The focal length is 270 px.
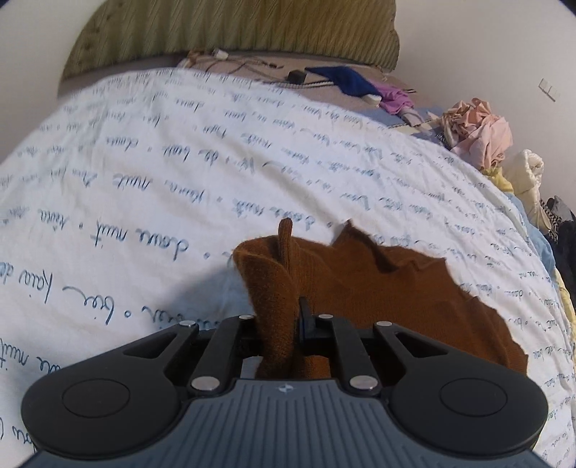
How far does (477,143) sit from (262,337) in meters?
0.996

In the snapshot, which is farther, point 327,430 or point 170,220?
point 170,220

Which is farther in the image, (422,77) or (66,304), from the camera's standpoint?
(422,77)

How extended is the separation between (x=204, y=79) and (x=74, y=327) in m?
0.473

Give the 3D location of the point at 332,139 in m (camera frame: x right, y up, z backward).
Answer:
(0.084, 0.176, -0.446)

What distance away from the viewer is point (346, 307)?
0.760ft

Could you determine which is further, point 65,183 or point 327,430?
point 65,183

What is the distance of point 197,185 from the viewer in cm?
28.0

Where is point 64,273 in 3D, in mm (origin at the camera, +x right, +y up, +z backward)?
(-190, -30, -173)

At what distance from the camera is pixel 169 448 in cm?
3.8

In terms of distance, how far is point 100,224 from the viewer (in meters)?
0.211

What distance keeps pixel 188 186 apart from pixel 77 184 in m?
0.130

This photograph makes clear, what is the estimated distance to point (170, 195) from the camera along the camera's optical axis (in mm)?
259

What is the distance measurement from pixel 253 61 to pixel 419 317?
974mm

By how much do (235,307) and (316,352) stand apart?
0.138 m

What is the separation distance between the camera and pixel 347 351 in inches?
2.87

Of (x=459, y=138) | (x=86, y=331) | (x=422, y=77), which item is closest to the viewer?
(x=86, y=331)

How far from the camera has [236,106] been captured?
41.1 centimetres

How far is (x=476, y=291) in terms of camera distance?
328 millimetres

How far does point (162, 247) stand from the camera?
22.5 cm

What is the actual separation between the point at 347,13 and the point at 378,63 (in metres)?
0.692

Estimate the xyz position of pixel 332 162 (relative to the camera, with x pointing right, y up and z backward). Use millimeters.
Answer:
(75, 121, -408)

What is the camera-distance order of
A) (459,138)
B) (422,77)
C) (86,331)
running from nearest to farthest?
(86,331) → (459,138) → (422,77)
